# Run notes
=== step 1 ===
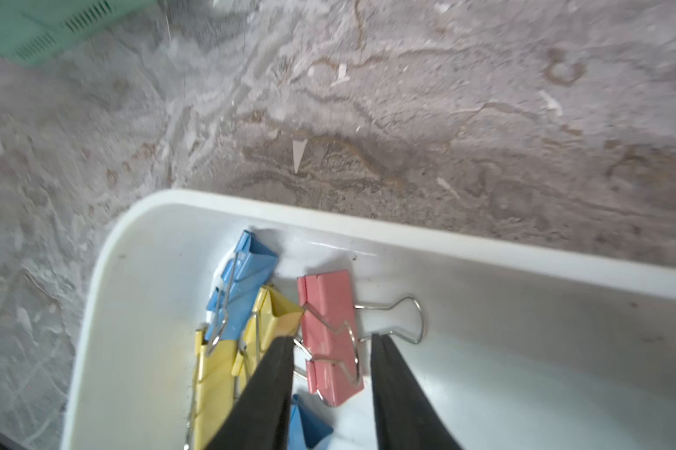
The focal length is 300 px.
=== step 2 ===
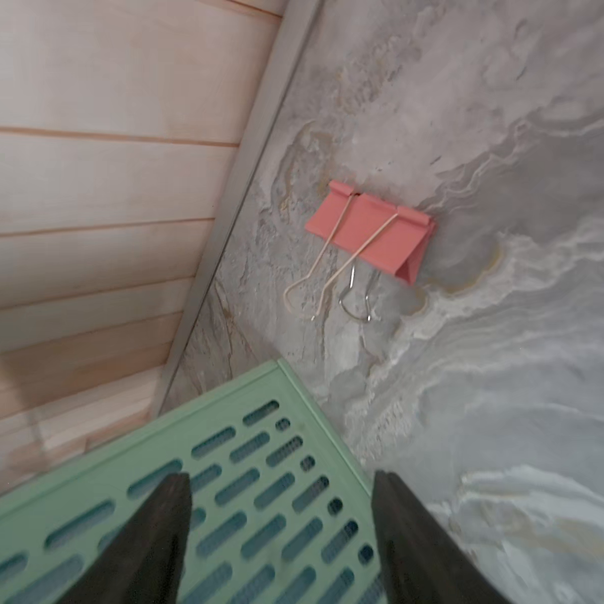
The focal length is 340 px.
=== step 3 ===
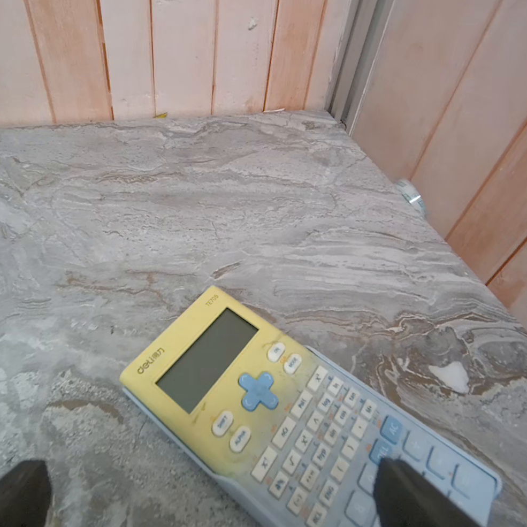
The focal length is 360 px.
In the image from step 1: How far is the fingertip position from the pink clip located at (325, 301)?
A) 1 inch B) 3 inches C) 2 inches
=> C
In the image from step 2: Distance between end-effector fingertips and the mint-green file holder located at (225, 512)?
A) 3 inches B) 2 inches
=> A
